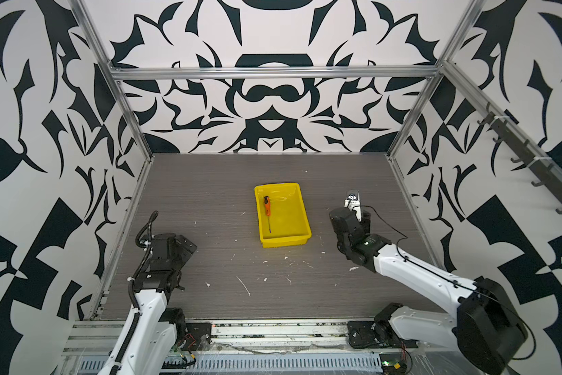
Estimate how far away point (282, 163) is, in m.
1.260
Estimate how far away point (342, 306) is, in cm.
81.4
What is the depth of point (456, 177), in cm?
87.6
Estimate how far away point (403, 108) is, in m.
1.097
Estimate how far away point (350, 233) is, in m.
0.645
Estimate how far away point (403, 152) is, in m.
1.228
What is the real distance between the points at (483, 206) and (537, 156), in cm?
22.6
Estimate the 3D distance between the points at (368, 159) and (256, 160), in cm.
54.1
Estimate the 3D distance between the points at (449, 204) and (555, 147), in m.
0.354
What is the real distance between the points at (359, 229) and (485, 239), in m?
0.427
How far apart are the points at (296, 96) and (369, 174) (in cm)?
49.7
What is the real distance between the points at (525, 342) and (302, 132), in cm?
93.8
